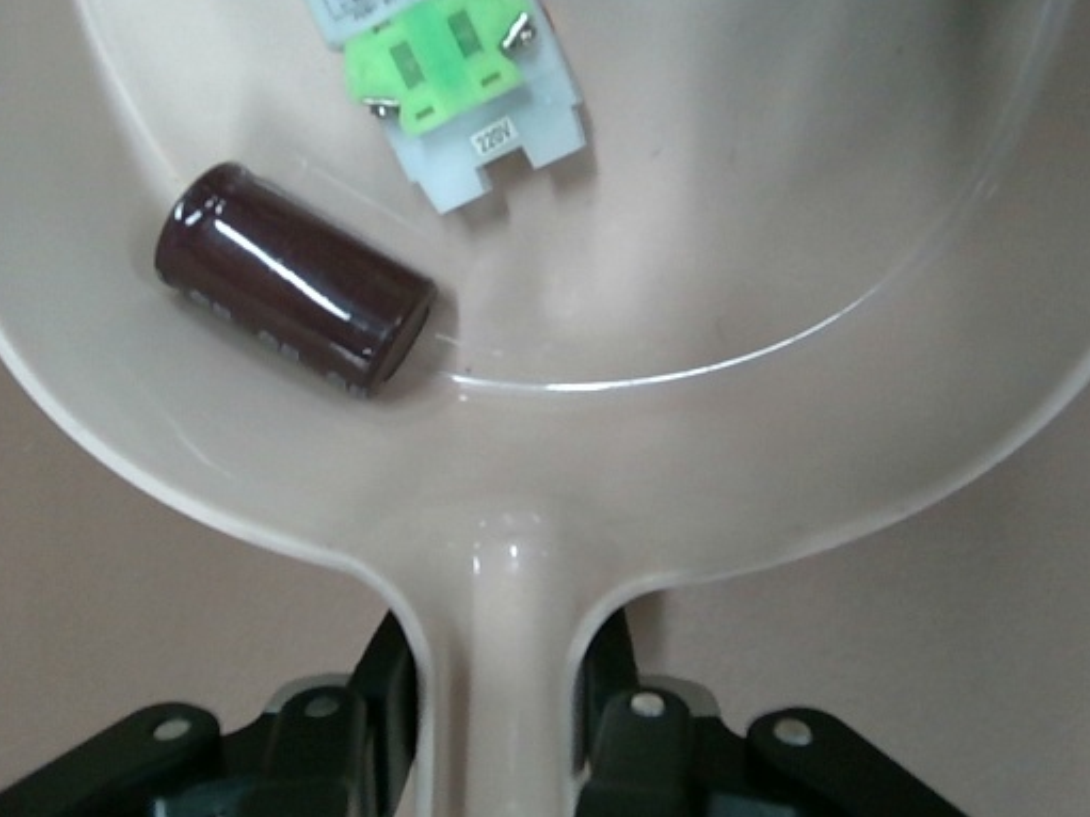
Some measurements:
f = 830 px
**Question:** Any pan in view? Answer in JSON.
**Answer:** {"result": true}

